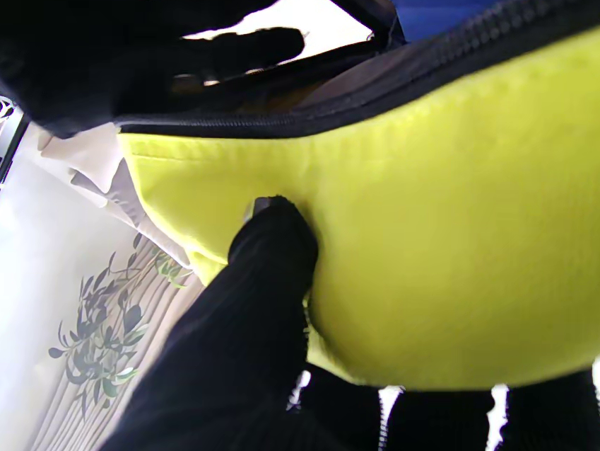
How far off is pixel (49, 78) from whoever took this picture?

0.163 meters

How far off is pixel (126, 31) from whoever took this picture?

0.165 meters

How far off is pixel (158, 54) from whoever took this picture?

0.165 meters

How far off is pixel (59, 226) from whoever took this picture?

0.905 meters

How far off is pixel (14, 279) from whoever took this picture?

0.903 meters

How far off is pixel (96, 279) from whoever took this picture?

0.826 meters

